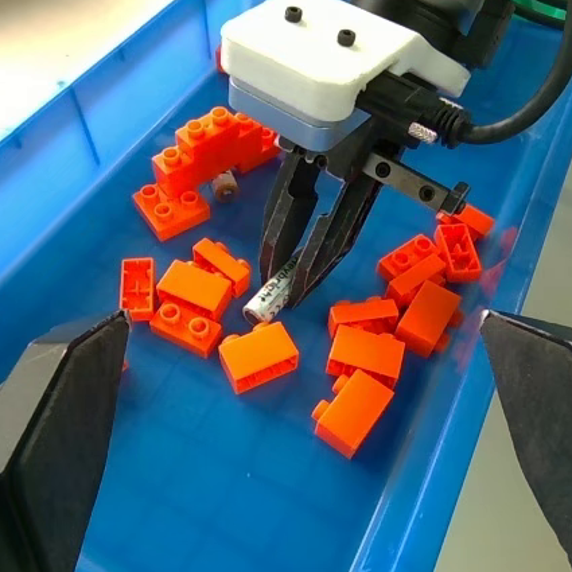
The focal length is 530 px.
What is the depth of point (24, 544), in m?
0.064
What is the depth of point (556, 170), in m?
0.225
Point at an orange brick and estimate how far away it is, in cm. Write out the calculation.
Pixel: (256, 357)
Opposite edges: (223, 369), (291, 340)
Span in pixels = √((291 - 223)² + (369 - 340)²) = 74 px
Physical span ≈ 3.1 cm
Depth = focal length × physical span / span in pixels = 530 × 3.1 / 74 = 22.2 cm
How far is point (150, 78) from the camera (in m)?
0.294
